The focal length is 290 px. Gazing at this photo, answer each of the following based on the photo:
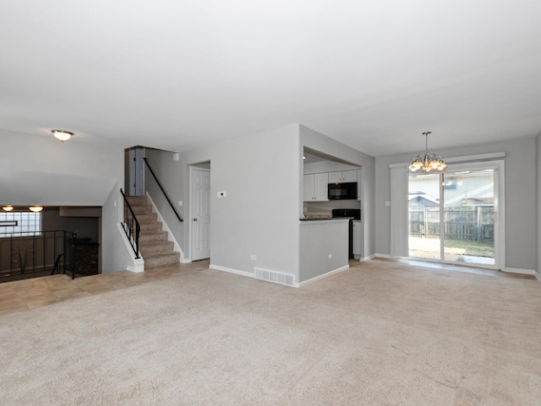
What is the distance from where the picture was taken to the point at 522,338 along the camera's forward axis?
9.48 ft

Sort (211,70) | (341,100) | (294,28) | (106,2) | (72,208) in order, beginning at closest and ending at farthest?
(106,2) → (294,28) → (211,70) → (341,100) → (72,208)

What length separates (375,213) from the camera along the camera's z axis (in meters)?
7.50

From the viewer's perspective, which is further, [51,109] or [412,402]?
[51,109]

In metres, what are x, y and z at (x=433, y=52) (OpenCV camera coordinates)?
(1.39, -1.29, 2.56)

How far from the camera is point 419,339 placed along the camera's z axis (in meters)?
2.82

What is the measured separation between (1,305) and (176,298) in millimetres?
2153

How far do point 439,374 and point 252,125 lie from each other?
3.82 meters

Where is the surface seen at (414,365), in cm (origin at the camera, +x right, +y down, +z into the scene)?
(113, 129, 236)

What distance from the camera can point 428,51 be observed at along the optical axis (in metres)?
2.54

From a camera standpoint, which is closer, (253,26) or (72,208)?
(253,26)

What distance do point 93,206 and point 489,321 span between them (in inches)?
311

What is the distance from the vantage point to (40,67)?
2.63 meters

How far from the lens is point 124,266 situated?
583cm

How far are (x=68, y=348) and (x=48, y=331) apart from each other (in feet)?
1.85

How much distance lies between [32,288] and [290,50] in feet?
16.3

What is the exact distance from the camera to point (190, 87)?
10.5 ft

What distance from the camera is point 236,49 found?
2.45 metres

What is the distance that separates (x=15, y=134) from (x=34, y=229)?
20.4 feet

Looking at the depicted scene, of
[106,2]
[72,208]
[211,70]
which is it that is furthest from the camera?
[72,208]

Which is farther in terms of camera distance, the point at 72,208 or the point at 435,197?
the point at 72,208

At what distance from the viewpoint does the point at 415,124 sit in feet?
15.4

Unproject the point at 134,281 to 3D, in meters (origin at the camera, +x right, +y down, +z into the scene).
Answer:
(-2.29, 1.33, 4.79)
